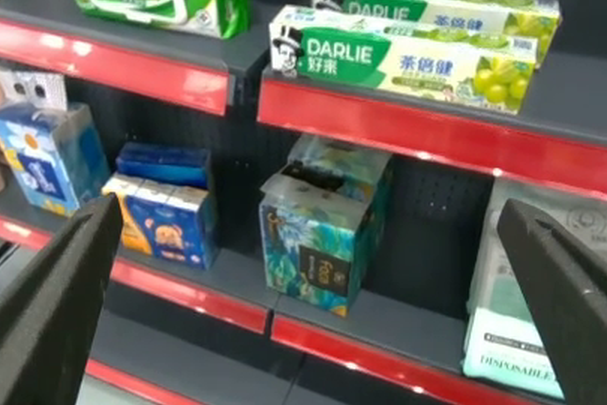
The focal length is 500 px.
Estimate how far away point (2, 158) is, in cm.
82.7
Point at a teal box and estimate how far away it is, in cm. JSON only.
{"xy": [48, 138], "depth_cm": 67.5}
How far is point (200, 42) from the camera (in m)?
0.463
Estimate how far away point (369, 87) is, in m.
0.412
